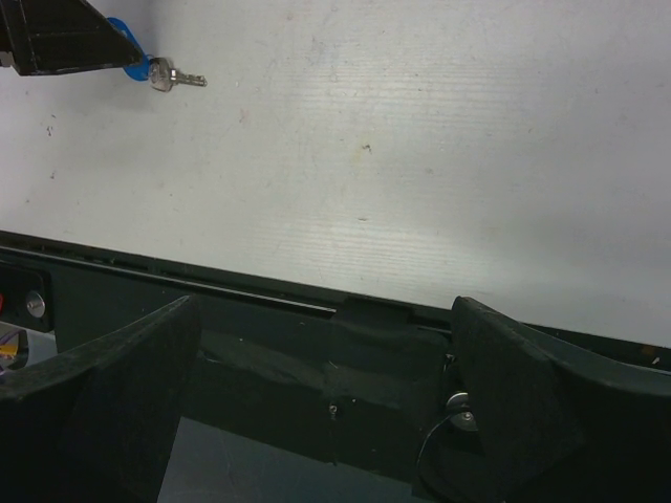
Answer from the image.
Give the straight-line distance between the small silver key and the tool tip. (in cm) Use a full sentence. The gap from the gripper tips to the small silver key is around 26.8 cm.
